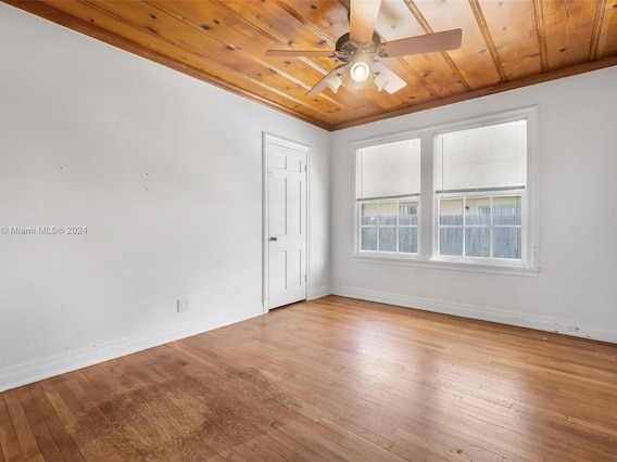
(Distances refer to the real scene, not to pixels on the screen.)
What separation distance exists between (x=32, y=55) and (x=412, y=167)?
4.16 metres

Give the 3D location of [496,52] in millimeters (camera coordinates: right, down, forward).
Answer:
(1753, -1668, 3077)

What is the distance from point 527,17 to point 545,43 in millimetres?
534

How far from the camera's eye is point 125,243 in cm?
283

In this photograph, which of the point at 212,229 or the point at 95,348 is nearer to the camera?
the point at 95,348

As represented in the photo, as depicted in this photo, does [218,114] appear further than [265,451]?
Yes

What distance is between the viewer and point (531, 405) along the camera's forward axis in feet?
7.03

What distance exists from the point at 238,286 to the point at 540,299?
132 inches

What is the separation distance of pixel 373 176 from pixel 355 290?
1.76m

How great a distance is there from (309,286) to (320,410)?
2.84 metres

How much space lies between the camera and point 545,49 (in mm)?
3038

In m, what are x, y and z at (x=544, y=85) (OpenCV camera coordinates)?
(2.52, -1.57, 3.55)

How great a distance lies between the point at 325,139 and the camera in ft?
17.1

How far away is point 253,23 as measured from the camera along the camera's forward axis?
8.38ft

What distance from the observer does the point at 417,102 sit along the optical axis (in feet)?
14.1

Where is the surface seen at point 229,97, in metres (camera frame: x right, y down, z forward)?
(-0.92, -1.56, 3.70)

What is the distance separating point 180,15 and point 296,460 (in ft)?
10.2

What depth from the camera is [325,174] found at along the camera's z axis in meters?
5.20

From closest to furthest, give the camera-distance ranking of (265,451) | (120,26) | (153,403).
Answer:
(265,451), (153,403), (120,26)

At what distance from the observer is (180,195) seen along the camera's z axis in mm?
3242

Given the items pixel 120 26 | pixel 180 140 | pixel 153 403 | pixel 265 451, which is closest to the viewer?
pixel 265 451

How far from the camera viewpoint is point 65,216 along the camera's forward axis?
8.16 ft

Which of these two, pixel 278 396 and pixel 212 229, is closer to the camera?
pixel 278 396
